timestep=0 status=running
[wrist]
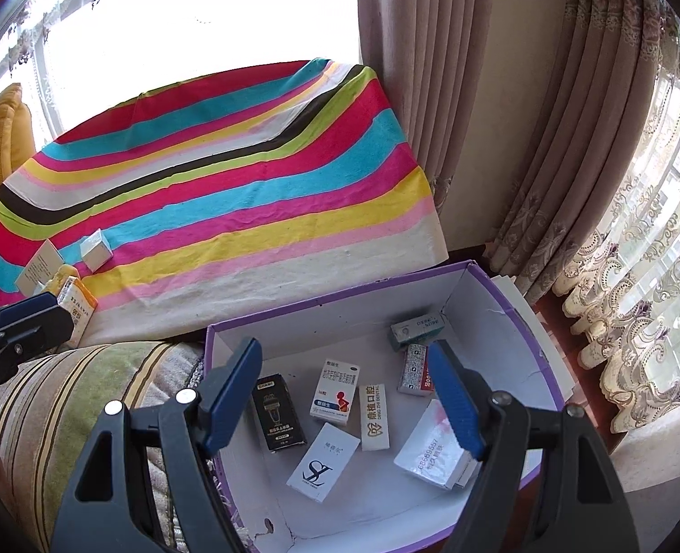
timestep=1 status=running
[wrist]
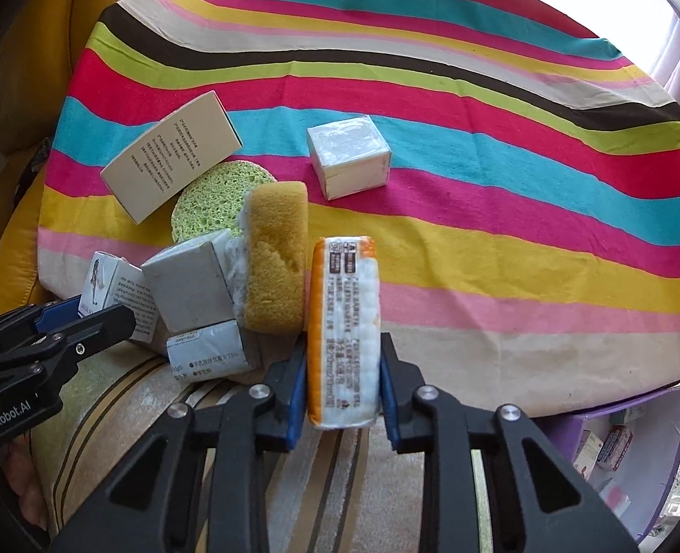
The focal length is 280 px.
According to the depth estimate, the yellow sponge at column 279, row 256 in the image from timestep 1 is 106 millimetres from the camera.
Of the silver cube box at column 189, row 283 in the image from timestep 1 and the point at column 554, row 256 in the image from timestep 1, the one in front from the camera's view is the silver cube box at column 189, row 283 in the image from timestep 1.
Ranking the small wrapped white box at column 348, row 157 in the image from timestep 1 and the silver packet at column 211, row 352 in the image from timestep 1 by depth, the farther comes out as the small wrapped white box.
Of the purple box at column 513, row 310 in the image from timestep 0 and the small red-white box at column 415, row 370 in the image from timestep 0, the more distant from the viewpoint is the small red-white box.
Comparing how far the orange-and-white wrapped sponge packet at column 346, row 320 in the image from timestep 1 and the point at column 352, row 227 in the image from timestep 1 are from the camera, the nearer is the orange-and-white wrapped sponge packet at column 346, row 320 in the image from timestep 1.
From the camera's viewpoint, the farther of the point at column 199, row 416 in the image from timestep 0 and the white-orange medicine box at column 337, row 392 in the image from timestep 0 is the white-orange medicine box at column 337, row 392 in the image from timestep 0.
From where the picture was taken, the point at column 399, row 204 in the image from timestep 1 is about 174 millimetres away.
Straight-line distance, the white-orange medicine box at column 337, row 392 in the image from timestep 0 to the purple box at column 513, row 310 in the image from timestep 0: 205 millimetres.
